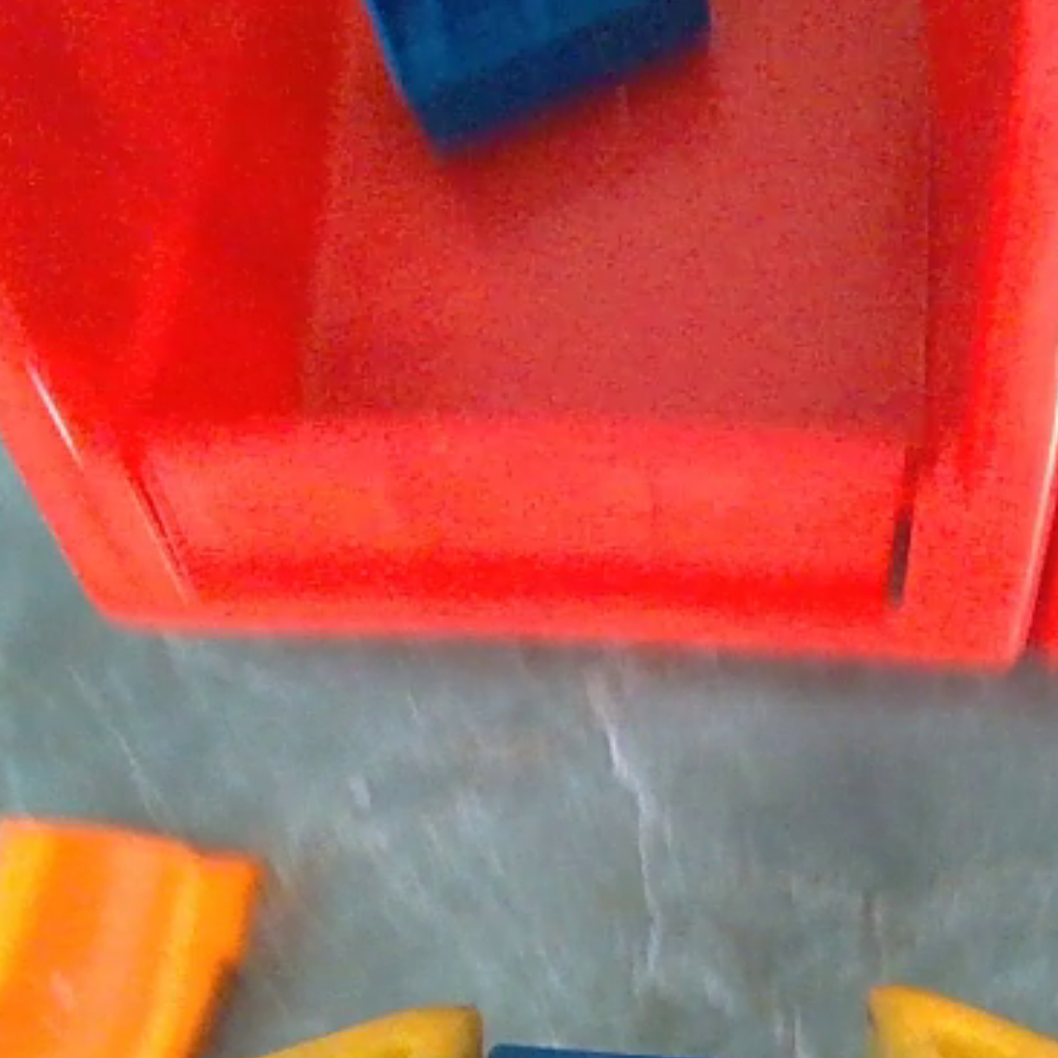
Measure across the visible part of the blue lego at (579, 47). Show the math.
Physical size: about 4.7 cm
Edge pixels: (383, 47), (686, 47)
Size in the image = 686 - 383 = 303 px
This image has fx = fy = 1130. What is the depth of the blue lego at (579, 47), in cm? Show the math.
Depth = focal length * physical size / size in the image = 1130 * 4.7 / 303 = 17.5 cm
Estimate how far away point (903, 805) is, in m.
0.16
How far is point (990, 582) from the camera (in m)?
0.12
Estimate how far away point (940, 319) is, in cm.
14.6
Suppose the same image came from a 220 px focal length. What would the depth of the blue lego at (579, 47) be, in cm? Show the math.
Depth = focal length * physical size / size in the image = 220 * 4.7 / 303 = 3.4 cm
